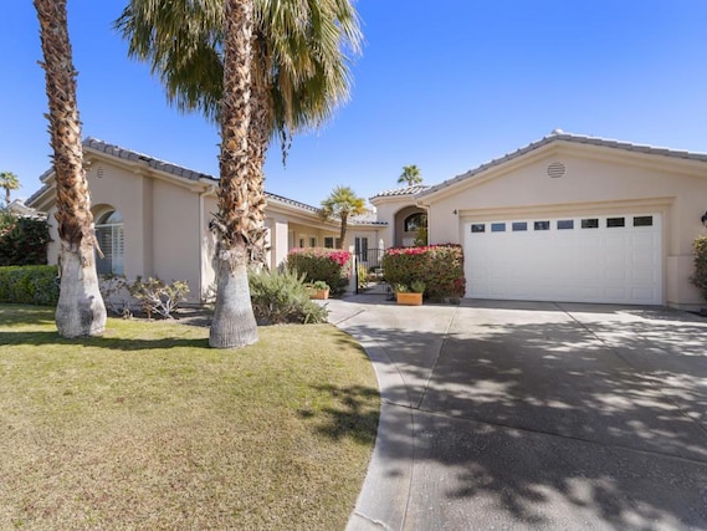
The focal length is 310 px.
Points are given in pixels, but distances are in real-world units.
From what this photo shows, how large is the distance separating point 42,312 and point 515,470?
11.4 metres

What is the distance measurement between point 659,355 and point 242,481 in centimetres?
668

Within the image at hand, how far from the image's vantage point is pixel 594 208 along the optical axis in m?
10.3

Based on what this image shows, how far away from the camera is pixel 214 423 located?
3.17 metres

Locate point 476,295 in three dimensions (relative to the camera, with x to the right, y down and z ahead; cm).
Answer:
(456, 112, 1167)

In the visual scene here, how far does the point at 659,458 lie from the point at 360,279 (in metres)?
12.3

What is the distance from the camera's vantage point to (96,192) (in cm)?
1094

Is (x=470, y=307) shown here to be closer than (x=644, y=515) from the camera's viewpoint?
No

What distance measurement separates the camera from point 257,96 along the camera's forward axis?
25.6ft

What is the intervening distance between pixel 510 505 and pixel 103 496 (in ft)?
9.65

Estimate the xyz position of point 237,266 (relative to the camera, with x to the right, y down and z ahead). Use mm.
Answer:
(-1975, 27, 5340)

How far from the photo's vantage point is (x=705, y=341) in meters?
6.09

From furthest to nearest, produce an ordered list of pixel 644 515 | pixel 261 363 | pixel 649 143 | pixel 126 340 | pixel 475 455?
pixel 649 143
pixel 126 340
pixel 261 363
pixel 475 455
pixel 644 515

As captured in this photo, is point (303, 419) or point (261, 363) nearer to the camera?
point (303, 419)

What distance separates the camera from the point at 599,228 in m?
10.3

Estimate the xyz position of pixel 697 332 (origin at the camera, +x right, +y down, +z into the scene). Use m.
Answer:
(7.27, 1.42, 6.69)

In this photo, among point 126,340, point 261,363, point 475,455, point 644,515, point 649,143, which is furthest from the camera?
point 649,143

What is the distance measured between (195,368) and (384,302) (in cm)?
747

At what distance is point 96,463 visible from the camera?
259 cm

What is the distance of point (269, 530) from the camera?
6.60 feet

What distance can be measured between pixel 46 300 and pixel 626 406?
1406 cm

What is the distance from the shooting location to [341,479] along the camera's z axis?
251 cm

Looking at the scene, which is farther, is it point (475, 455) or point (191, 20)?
point (191, 20)
